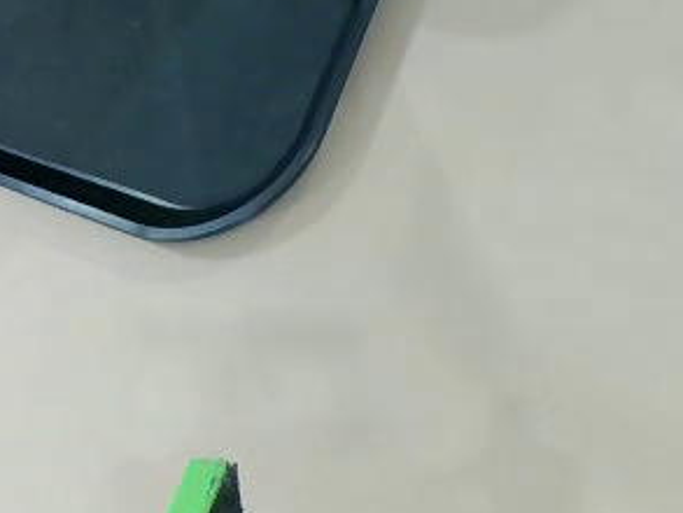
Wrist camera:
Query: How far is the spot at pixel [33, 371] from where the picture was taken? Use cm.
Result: Approximately 33.4 cm.
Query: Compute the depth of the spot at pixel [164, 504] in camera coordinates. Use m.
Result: 0.306 m or so.
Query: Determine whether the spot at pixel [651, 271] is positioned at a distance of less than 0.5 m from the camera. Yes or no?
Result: yes
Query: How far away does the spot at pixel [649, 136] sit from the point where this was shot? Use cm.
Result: Roughly 27.5 cm.
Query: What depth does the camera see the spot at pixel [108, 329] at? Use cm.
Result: It's roughly 32.6 cm from the lens.
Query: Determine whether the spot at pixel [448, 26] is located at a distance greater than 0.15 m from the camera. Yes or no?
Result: yes
